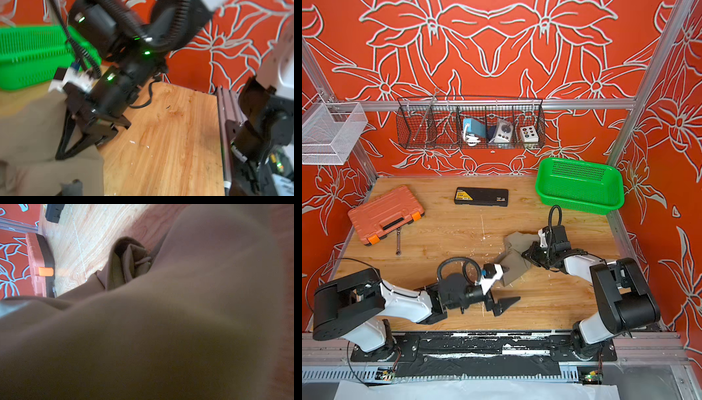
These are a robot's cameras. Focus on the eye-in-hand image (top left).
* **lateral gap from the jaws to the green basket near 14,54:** 0.313 m to the left
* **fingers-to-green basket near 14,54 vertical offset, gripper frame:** 0.038 m up
